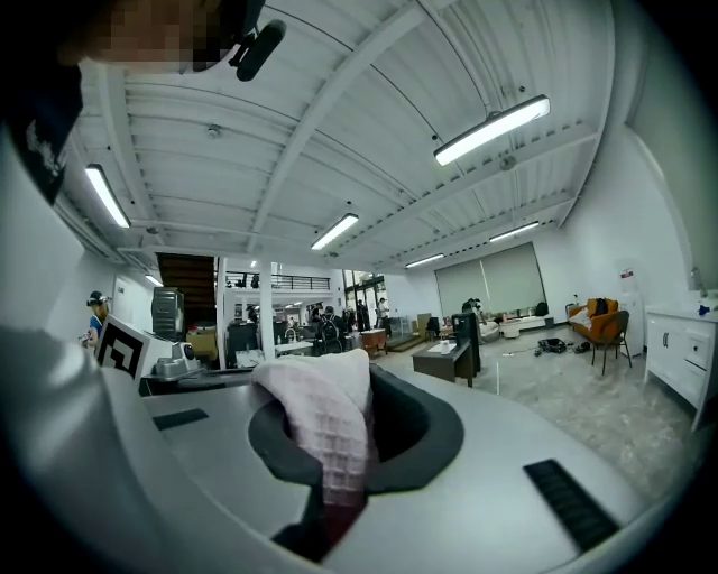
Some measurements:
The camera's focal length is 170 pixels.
### Would you say the spot at pixel (227,144) sits under 0.5 meters away from the camera? (Y/N)
N

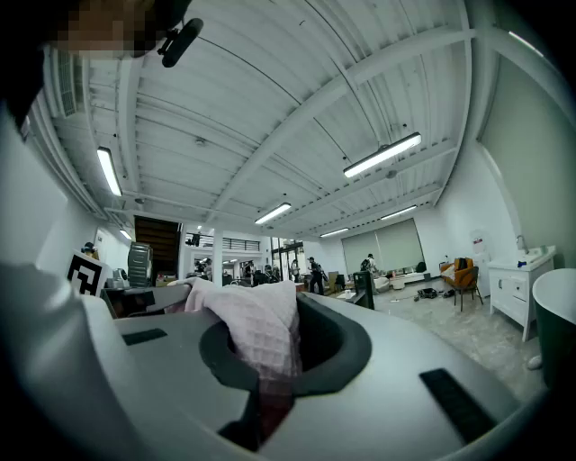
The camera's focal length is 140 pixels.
### Would you say the spot at pixel (280,200) sits under 6.9 meters away from the camera? (Y/N)
Y

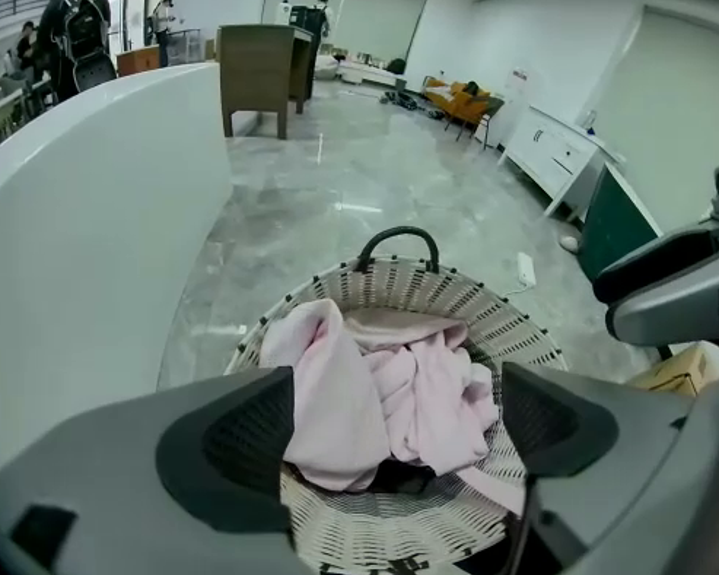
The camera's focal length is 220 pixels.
### Would you say the dark handle at (400,231) sits under 0.6 meters away from the camera? (Y/N)
Y

